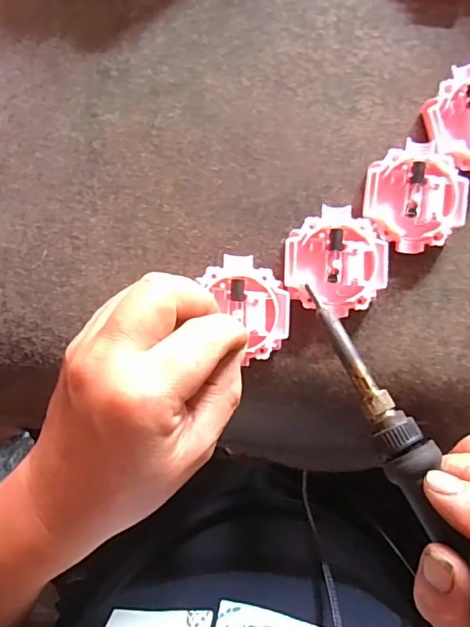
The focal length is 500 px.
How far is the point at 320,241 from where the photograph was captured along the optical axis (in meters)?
0.263

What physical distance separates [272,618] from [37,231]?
26.7 cm

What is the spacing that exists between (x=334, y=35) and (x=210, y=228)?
0.121 meters

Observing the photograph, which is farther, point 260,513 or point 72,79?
point 260,513

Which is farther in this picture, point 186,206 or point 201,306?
point 186,206

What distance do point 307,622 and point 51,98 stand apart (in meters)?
0.342

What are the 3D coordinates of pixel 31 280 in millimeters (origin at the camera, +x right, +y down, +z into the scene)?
(-107, -15, 274)

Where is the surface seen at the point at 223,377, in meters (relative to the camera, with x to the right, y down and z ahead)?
(-0.005, 0.032, 0.237)

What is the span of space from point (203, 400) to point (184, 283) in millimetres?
55

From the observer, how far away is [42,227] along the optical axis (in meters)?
0.275

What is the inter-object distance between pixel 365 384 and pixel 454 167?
0.133 m

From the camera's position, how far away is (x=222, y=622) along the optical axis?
28.6cm

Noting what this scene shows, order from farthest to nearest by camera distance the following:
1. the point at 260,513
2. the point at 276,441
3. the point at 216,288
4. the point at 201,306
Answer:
the point at 260,513 > the point at 276,441 > the point at 216,288 > the point at 201,306

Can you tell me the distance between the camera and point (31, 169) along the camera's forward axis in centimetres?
27.9

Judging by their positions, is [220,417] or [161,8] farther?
[161,8]

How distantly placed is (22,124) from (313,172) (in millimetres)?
156

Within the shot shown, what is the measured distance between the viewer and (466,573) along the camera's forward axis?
0.555ft

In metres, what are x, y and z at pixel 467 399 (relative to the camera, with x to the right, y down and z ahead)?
(0.130, 0.049, 0.272)

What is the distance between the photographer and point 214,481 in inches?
19.94

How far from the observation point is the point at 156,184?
0.278 m

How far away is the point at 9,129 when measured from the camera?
28.2 cm

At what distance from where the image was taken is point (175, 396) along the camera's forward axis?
0.202 metres

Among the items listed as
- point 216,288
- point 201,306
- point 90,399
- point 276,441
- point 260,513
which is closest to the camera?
point 90,399
